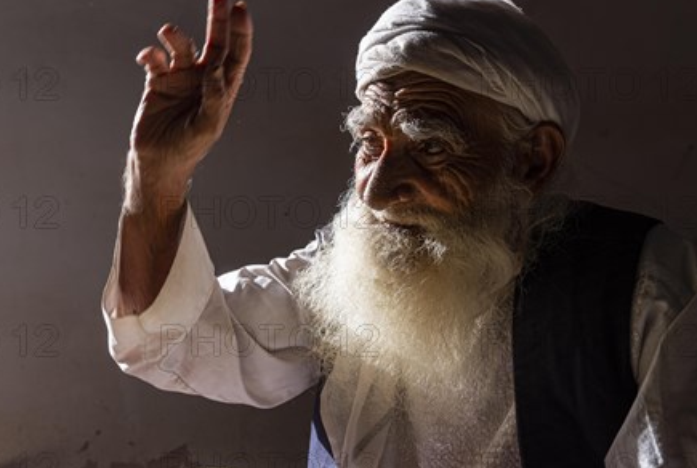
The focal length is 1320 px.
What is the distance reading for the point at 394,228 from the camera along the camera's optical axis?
249 cm

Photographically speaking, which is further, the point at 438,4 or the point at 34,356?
the point at 34,356

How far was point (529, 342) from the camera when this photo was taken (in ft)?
7.75

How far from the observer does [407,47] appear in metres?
2.49

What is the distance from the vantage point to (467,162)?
2482mm

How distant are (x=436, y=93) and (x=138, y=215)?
62 cm

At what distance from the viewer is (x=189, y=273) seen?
260cm

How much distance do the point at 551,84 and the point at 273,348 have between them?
80 centimetres

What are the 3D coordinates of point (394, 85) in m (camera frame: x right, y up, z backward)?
(0.09, 0.28, -2.52)

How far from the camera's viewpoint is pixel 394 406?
263 cm

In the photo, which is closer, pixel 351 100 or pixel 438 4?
pixel 438 4

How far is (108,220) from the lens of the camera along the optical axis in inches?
184

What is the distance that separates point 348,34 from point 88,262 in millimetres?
1232

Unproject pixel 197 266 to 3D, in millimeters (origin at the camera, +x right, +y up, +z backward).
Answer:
(-300, -65, -2616)

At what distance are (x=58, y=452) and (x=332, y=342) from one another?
2.31m

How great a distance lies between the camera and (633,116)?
4.86 metres

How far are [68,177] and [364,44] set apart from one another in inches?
89.5

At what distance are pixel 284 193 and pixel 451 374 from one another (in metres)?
2.30

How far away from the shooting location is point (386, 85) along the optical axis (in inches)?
99.7

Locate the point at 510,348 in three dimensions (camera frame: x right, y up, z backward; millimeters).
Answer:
(304, -215, -2481)
